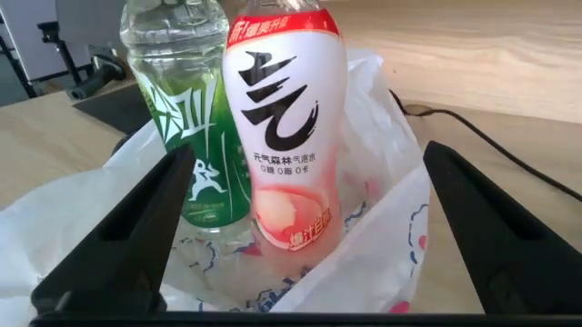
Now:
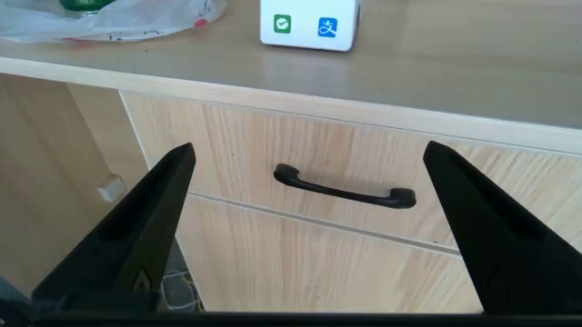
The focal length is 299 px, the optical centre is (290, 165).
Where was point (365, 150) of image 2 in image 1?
out of view
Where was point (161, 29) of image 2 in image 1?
out of view
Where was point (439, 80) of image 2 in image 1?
out of view
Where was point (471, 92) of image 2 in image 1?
out of view
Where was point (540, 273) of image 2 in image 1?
on the gripper
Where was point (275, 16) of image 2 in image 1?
out of view
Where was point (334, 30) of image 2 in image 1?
out of view
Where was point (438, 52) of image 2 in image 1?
out of view
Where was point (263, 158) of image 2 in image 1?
out of view
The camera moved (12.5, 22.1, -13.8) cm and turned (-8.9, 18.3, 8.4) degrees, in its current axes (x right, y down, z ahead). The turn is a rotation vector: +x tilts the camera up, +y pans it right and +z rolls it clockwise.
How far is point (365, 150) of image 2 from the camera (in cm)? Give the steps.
Same point in image 1: out of view, so can't triangulate
Depth ≈ 25.7 cm
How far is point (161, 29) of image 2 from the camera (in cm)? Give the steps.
Same point in image 1: out of view, so can't triangulate
Depth ≈ 30.6 cm
